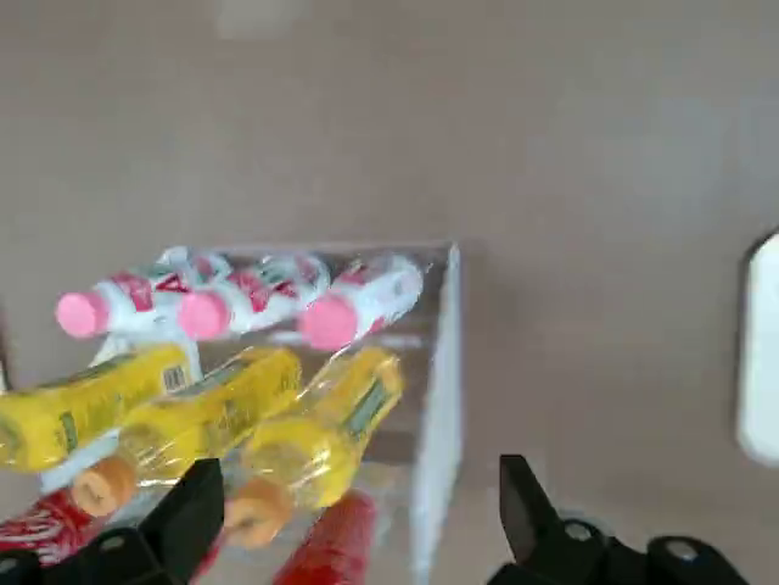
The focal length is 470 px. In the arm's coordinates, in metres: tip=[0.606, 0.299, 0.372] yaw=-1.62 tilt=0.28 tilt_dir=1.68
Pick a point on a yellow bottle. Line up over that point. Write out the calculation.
Yellow bottle: pixel (301, 457)
Where the gripper would land: (479, 291)
Offset right in the image ≈ -0.072 m
Offset up in the image ≈ -0.058 m
Image right, in the arm's axes = (cos(yaw), sin(yaw)) = (cos(-1.62), sin(-1.62)) = (-0.049, -0.999)
Image up, in the arm's axes = (-sin(yaw), cos(yaw)) = (0.999, -0.049)
Move = offset right · image right + offset up · image up = -0.072 · (-0.049, -0.999) + (-0.058) · (0.999, -0.049) = (-0.054, 0.075) m
Goal = tip + move = (0.606, 0.299) + (-0.054, 0.075) = (0.552, 0.374) m
Length of the move = √((-0.054)² + 0.075²) = 0.092 m
Already lined up (within 0.02 m)? 0.092 ≥ 0.02, so no
